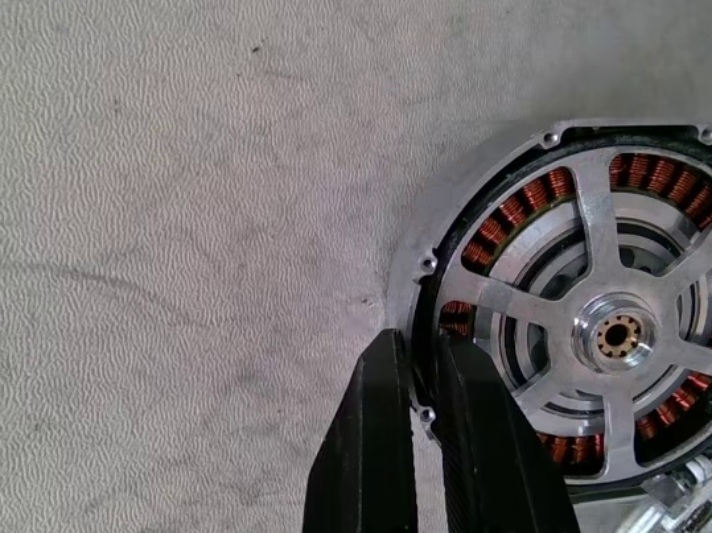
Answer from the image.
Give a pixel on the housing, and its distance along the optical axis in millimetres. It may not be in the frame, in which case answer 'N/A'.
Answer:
(599, 338), 102 millimetres
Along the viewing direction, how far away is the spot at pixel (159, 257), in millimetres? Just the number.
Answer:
117
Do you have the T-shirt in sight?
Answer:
No.
